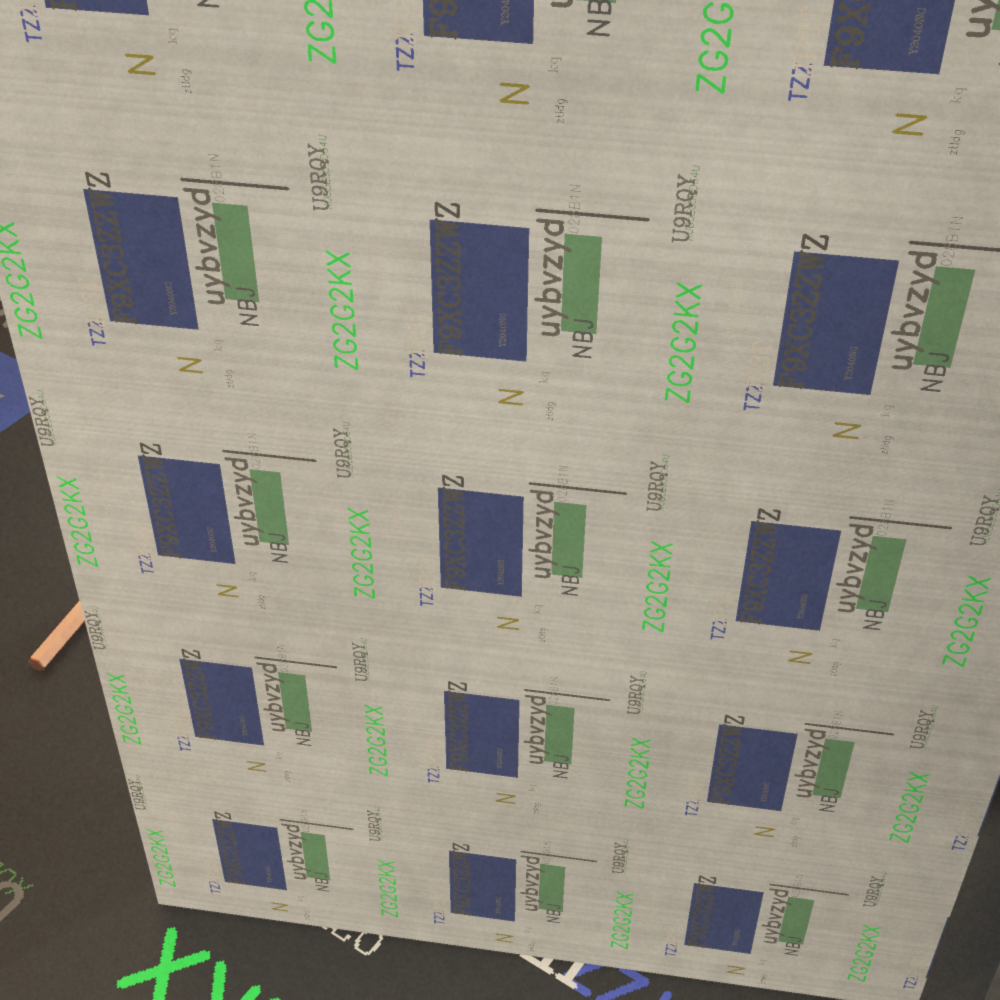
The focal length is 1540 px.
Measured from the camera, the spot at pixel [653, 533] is 30 cm away.
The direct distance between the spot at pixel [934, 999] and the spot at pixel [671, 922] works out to 8 cm.
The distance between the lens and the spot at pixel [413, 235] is 26 cm.
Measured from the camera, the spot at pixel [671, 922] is 39 cm away.
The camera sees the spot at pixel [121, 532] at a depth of 32 cm.
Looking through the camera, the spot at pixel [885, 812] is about 35 cm away.
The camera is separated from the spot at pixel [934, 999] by 40 cm.
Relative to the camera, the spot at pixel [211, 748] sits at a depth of 37 cm.
